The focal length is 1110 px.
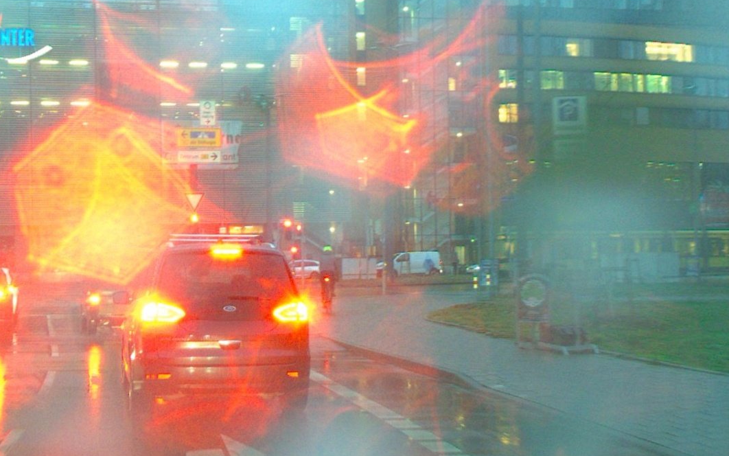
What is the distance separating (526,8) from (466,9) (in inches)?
35.6

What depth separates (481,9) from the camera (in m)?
17.1

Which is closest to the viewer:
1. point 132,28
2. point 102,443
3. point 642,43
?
point 102,443

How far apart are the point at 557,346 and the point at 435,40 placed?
4.86 meters

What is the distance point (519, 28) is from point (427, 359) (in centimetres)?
503

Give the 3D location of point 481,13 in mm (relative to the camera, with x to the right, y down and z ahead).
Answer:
(1769, -3111, 17131)

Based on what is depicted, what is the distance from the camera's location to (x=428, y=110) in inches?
683

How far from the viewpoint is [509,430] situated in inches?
678

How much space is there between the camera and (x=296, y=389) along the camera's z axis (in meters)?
10.5

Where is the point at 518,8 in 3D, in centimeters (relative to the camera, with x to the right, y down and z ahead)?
(234, -317, 1718)

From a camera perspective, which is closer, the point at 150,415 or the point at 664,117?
the point at 150,415

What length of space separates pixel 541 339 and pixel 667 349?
93.0 inches

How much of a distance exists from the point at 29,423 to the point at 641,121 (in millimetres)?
10453

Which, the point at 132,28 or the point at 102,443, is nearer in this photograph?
the point at 102,443

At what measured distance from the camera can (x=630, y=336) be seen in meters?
19.9

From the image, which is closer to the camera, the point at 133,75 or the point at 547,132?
the point at 547,132

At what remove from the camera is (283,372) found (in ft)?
34.8

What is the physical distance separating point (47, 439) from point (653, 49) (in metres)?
11.0

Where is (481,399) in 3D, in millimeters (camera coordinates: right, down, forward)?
(1805, 2534, 17279)

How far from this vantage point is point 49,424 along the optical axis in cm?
1018

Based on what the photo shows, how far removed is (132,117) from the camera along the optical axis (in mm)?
39575

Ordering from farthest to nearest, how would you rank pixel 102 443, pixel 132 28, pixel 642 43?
pixel 132 28
pixel 642 43
pixel 102 443

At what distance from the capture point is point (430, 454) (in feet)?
30.3
